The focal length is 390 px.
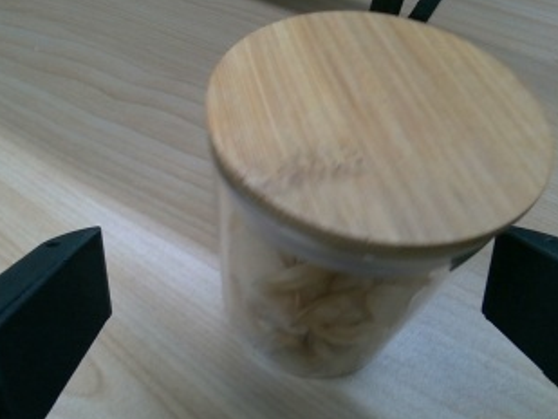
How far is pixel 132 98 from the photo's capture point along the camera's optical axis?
0.21 meters

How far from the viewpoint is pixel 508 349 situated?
0.15 m

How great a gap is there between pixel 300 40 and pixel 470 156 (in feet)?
0.15

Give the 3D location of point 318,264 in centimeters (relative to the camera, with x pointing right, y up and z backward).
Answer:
(0.7, -1.0, -7.3)

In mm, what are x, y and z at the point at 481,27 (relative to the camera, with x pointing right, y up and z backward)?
(142, 128, -284)

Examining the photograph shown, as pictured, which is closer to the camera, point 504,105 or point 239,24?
point 504,105

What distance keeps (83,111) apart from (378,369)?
18.2 centimetres

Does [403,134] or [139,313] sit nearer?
[403,134]

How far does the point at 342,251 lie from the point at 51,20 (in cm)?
26.7

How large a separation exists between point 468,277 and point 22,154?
0.671 feet

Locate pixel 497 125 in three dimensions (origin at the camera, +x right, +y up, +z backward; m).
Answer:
(0.044, 0.017, -0.081)

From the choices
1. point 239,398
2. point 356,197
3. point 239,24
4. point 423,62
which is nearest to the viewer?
point 356,197

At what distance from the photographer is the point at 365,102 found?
81mm

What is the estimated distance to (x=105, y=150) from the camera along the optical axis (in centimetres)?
18.3

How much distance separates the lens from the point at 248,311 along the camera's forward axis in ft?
0.36

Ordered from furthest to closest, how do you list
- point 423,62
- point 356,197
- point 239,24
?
point 239,24 > point 423,62 > point 356,197

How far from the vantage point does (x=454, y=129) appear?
7.9 cm

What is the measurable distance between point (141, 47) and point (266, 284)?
0.20 meters

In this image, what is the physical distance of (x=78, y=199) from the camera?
0.17 metres

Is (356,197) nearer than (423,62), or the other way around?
(356,197)

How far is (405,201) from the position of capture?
6.8 cm

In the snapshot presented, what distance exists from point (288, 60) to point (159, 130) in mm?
124

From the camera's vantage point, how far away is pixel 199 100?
21.0 cm
